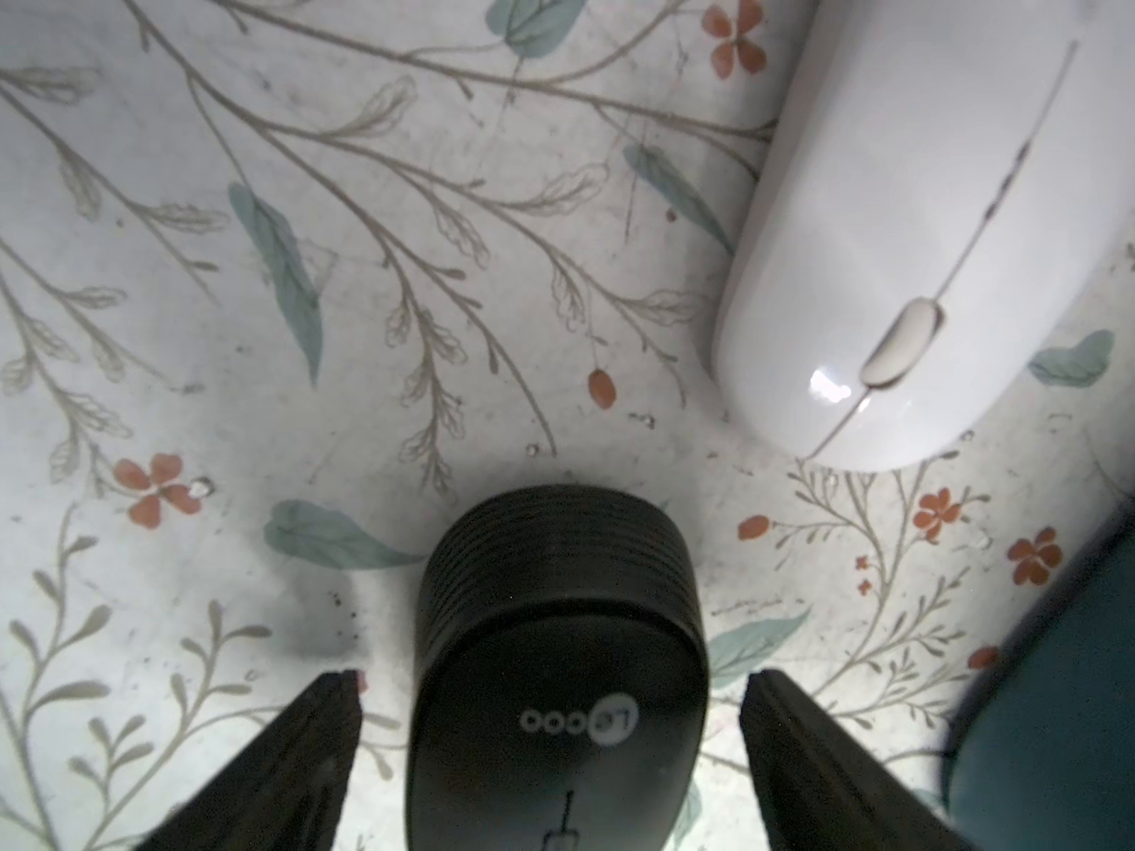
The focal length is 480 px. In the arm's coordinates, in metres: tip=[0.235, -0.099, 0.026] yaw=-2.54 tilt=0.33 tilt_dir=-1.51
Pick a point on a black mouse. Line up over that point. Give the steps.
Black mouse: at (557, 707)
Where the gripper would land: (545, 695)
Error right in the picture: about 0.000 m
Error up in the picture: about 0.009 m (as if seen from straight overhead; perspective puts the point's pixel below the landing spot)
Picture right, in the arm's axes = (cos(yaw), sin(yaw)) = (cos(-2.54), sin(-2.54)) = (-0.824, -0.566)
Picture up, in the arm's axes = (-sin(yaw), cos(yaw)) = (0.566, -0.824)
Move = error right * picture right + error up * picture up = 0.000 * (-0.824, -0.566) + 0.009 * (0.566, -0.824) = (0.005, -0.007) m
Goal = tip + move = (0.235, -0.099) + (0.005, -0.007) = (0.240, -0.106) m
Length of the move = sqrt(0.005^2 + (-0.007)^2) = 0.009 m
Lined up before the move (within 0.02 m)? 0.009 < 0.02, so yes
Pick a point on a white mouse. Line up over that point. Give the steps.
White mouse: at (926, 242)
Where the gripper would land: (545, 695)
Error right in the picture: about 0.061 m
Error up in the picture: about 0.080 m
Picture right, in the arm's axes = (cos(yaw), sin(yaw)) = (cos(-2.54), sin(-2.54)) = (-0.824, -0.566)
Picture up, in the arm's axes = (-sin(yaw), cos(yaw)) = (0.566, -0.824)
Move = error right * picture right + error up * picture up = 0.061 * (-0.824, -0.566) + 0.080 * (0.566, -0.824) = (-0.005, -0.100) m
Goal = tip + move = (0.235, -0.099) + (-0.005, -0.100) = (0.230, -0.199) m
Length of the move = sqrt((-0.005)^2 + (-0.100)^2) = 0.100 m
Lined up before the move (within 0.02 m)? 0.100 >= 0.02, so no
